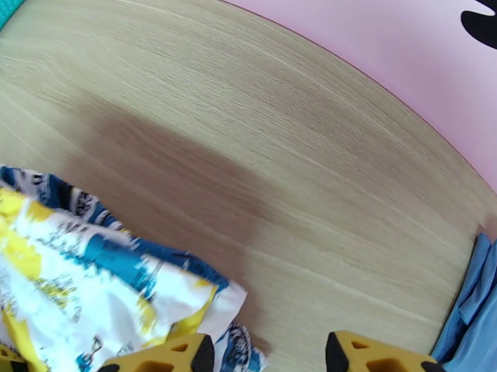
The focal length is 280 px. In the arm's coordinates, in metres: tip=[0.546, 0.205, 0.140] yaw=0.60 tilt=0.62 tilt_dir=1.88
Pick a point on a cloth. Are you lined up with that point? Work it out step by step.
Cloth: at (483, 323)
Where the gripper would land if lowered straight down: (237, 288)
Gap right in the image ~ 0.271 m
Gap up in the image ~ -0.074 m
Image right, in the arm's axes = (cos(yaw), sin(yaw)) = (cos(0.60), sin(0.60)) = (0.825, 0.565)
Image up, in the arm's axes = (-sin(yaw), cos(yaw)) = (-0.565, 0.825)
Move = gap right * image right + gap up * image up = 0.271 * (0.825, 0.565) + (-0.074) * (-0.565, 0.825) = (0.265, 0.092) m
New position = tip + move = (0.546, 0.205) + (0.265, 0.092) = (0.811, 0.297) m
Length of the move = sqrt(0.265**2 + 0.092**2) = 0.281 m
Lined up (within 0.02 m)? 0.281 >= 0.02, so no
